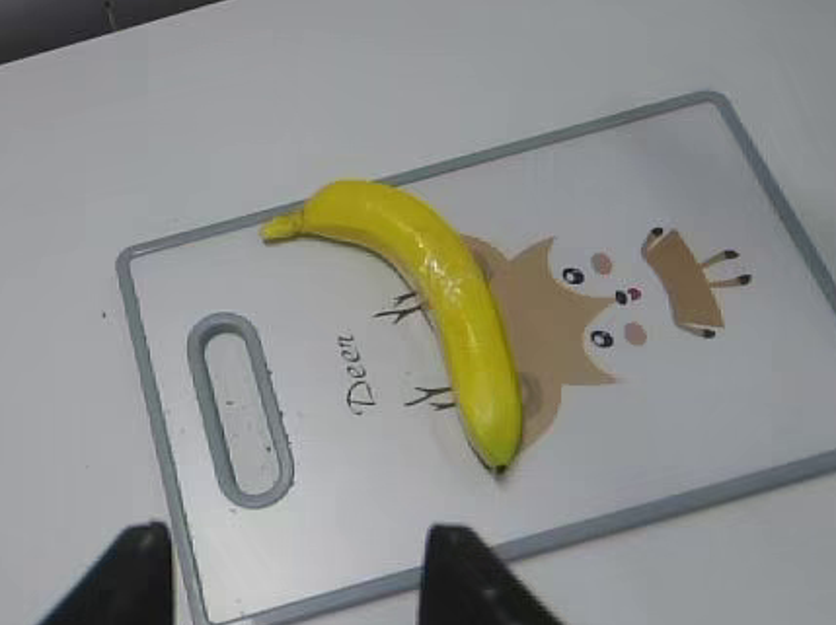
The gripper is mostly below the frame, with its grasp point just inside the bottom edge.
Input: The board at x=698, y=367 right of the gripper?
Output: Yes
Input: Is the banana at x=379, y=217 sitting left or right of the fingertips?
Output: Pretty sure it's right.
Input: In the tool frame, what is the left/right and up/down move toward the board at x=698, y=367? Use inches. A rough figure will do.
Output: It's 8 inches to the right and 4 inches down.
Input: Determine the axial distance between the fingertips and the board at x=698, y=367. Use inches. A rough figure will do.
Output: Looks like 14 inches.
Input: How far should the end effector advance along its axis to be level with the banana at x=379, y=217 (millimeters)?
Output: Still 394 millimeters.
